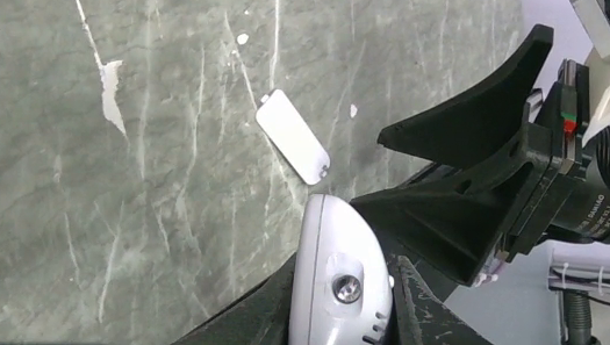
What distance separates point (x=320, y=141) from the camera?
around 0.337m
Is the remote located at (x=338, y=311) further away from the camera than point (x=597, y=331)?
no
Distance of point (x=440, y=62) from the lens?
around 0.471m
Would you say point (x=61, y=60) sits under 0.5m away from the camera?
yes
